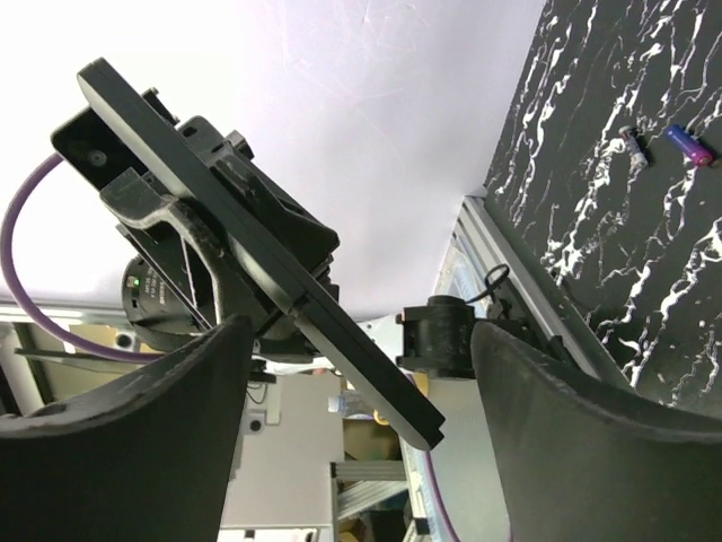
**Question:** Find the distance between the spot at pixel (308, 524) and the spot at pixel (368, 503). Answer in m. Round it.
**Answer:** about 0.36 meters

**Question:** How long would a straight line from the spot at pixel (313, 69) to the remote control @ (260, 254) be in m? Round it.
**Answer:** about 0.55 meters

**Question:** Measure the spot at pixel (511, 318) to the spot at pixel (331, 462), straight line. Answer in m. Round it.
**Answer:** about 2.21 meters

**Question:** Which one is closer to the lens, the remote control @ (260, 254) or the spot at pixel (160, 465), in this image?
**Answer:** the spot at pixel (160, 465)

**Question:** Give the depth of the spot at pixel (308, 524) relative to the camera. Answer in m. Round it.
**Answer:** about 2.26 meters

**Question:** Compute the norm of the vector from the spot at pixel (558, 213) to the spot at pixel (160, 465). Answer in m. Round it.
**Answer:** about 0.48 meters

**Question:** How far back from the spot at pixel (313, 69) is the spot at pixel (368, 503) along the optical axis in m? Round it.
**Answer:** about 1.86 meters

